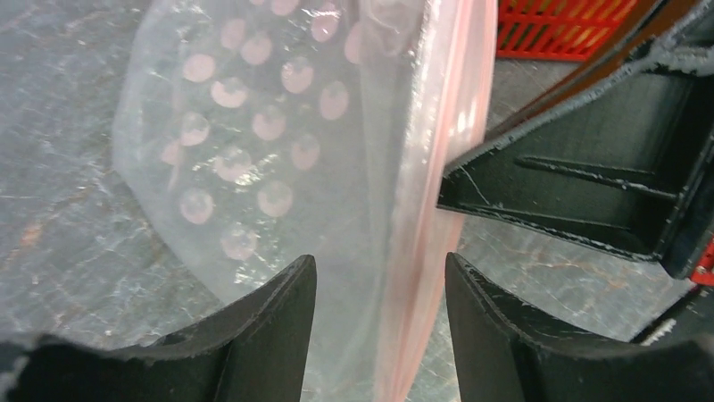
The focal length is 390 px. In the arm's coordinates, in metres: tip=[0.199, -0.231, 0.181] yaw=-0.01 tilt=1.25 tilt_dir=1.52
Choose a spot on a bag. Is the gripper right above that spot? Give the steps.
Bag: at (316, 161)
Where the gripper would land: (361, 314)
Gap right in the image ~ -0.040 m
Gap up in the image ~ 0.123 m
Image right, in the arm's axes = (cos(yaw), sin(yaw)) = (cos(-0.01), sin(-0.01)) = (1.000, -0.010)
Image up, in the arm's axes = (-sin(yaw), cos(yaw)) = (0.010, 1.000)
Move = gap right * image right + gap up * image up = -0.040 * (1.000, -0.010) + 0.123 * (0.010, 1.000) = (-0.039, 0.123) m
Goal = tip + move = (0.199, -0.231) + (-0.039, 0.123) = (0.160, -0.108) m
Distance to move = sqrt((-0.039)**2 + 0.123**2) = 0.129 m
Lined up (within 0.02 m)? 0.129 >= 0.02, so no
